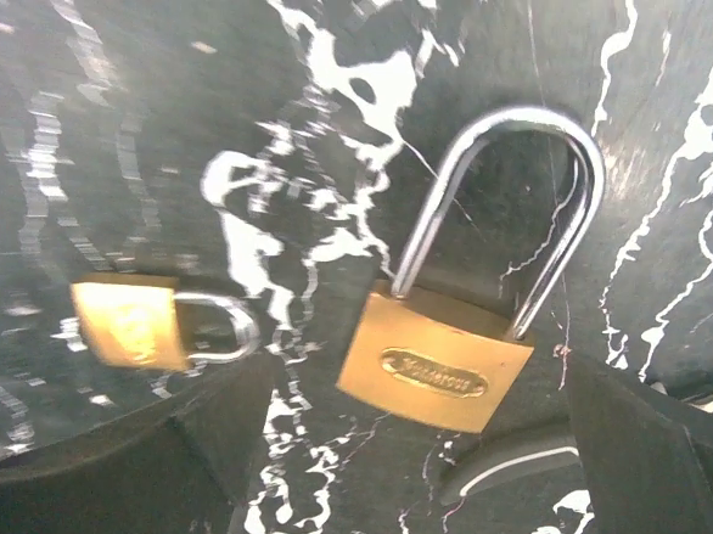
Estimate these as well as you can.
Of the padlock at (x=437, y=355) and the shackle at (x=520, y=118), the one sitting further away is the padlock.
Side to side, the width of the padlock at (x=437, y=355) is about 5.0 cm.
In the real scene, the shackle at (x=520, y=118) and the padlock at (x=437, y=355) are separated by 7.8 cm, point to point.
